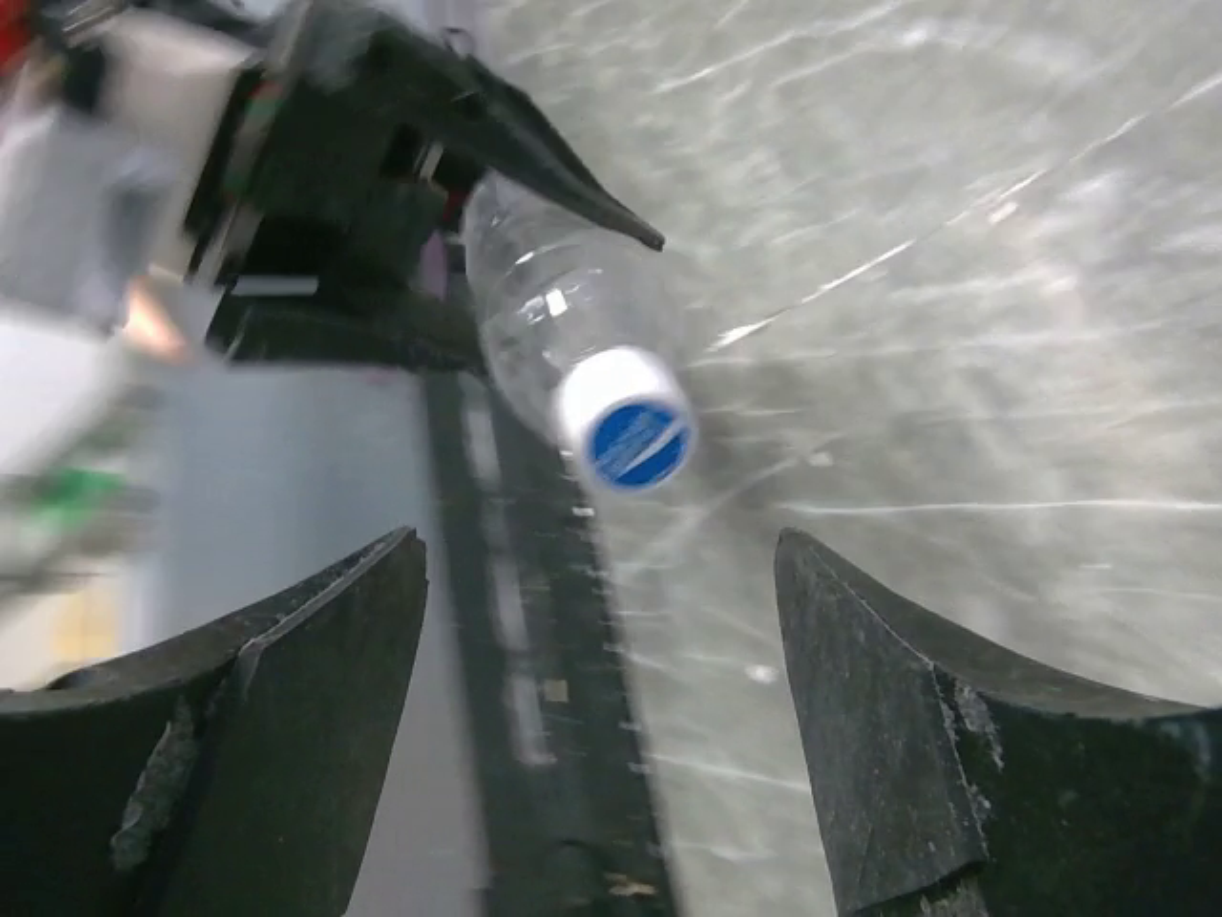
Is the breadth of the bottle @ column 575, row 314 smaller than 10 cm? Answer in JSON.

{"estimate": true}

